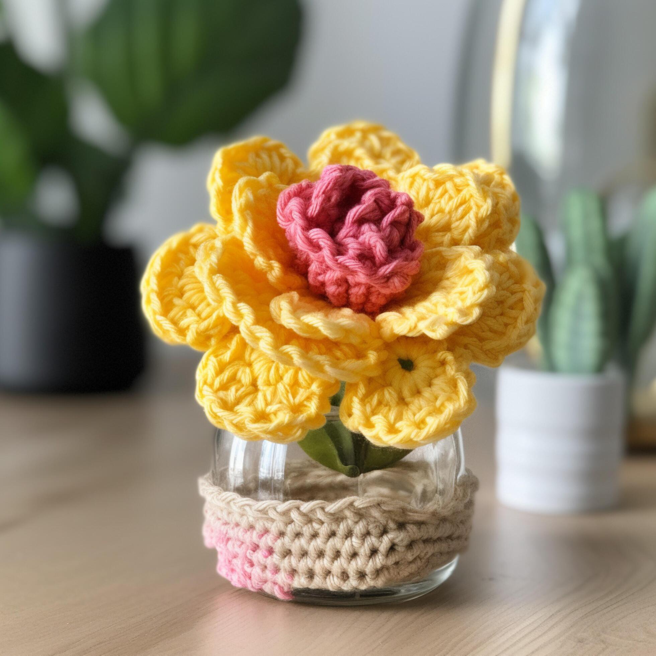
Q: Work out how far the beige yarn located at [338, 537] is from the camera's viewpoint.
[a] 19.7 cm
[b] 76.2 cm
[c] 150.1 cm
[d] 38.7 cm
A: [d] 38.7 cm
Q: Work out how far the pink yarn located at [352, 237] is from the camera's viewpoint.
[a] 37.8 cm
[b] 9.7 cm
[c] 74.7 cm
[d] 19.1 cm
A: [a] 37.8 cm
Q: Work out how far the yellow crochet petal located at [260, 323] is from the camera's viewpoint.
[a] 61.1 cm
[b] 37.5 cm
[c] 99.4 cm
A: [b] 37.5 cm
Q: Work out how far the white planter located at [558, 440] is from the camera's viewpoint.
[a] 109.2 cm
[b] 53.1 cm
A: [b] 53.1 cm
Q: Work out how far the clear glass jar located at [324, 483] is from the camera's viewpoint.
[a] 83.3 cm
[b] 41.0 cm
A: [b] 41.0 cm
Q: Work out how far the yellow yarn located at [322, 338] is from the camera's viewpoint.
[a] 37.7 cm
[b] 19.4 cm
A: [a] 37.7 cm
